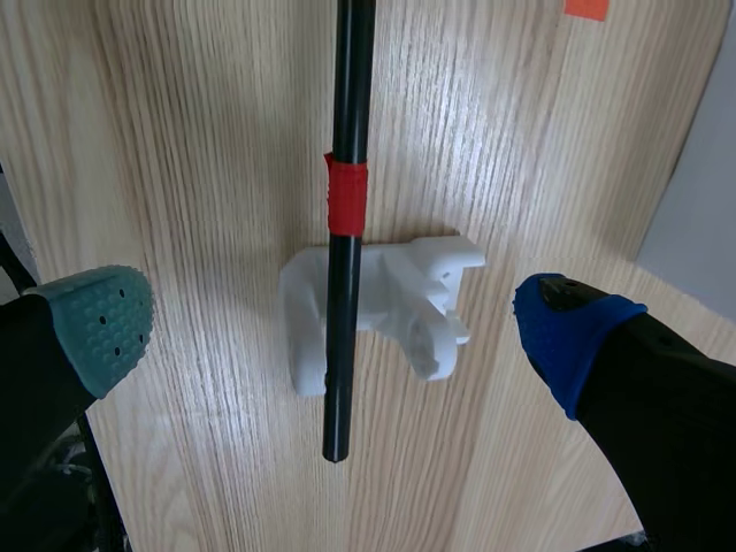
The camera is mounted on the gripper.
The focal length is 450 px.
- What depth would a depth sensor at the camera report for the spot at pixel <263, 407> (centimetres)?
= 22.4
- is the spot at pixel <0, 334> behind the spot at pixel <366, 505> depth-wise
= no
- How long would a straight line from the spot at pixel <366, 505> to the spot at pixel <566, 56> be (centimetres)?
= 27.4
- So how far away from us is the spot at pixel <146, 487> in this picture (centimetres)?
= 22.7
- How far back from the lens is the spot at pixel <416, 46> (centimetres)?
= 16.2
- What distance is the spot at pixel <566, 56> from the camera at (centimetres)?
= 17.9
